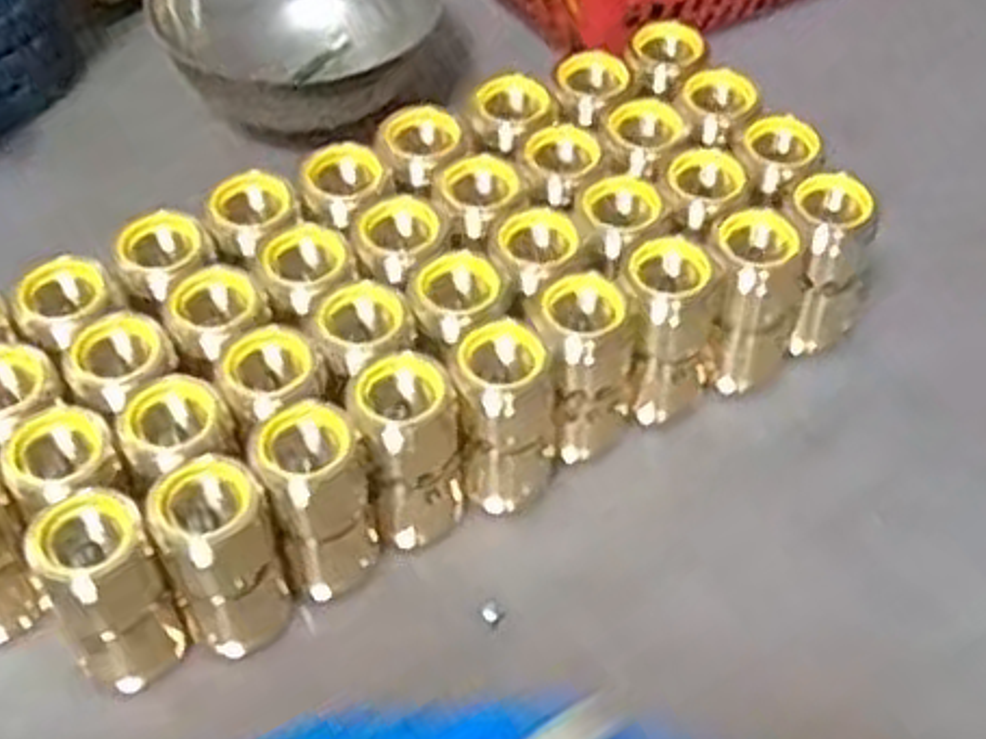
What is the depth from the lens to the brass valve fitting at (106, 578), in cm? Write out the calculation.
Edges: (63, 499), (154, 682)
Physical span parallel to the image plane ≈ 5.8 cm
Span in the image = sqrt((154 - 63)^2 + (682 - 499)^2) = 204 px
Focal length ≈ 1360 px
Distance = focal length * physical span / span in the image = 1360 * 5.8 / 204 = 38.7 cm
